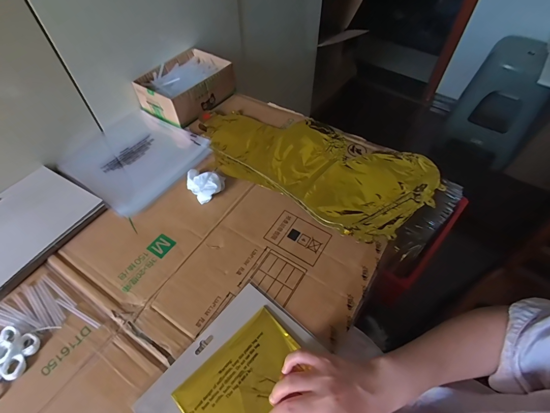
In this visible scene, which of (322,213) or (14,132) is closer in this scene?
(322,213)

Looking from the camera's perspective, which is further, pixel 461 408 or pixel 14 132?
pixel 14 132

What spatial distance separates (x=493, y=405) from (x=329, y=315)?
0.676ft

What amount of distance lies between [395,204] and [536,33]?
2.264 m

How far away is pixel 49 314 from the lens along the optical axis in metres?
0.402

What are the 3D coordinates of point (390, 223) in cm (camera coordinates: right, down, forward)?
(19.3, 2.9, 50.1)

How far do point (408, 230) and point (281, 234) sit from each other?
1.639 feet

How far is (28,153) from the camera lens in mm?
596

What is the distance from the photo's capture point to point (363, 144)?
619 millimetres

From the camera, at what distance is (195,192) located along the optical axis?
503mm

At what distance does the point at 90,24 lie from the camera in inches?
24.28

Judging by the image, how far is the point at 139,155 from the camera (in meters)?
0.588

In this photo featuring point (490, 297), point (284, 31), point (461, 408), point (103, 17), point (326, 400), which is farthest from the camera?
point (284, 31)

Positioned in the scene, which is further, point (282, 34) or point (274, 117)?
point (282, 34)

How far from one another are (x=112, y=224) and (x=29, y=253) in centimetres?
12.2

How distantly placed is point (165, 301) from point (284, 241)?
0.193 metres

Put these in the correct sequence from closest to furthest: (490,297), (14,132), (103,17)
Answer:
(14,132), (103,17), (490,297)

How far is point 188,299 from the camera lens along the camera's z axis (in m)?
0.416

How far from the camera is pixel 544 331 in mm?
311

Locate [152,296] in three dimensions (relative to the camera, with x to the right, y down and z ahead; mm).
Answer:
(-171, 126, 416)

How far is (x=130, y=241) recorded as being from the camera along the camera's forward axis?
0.473 metres

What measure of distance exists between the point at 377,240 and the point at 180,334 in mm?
322

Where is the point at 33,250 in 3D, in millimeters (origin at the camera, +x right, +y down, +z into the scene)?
(-375, 68, 464)
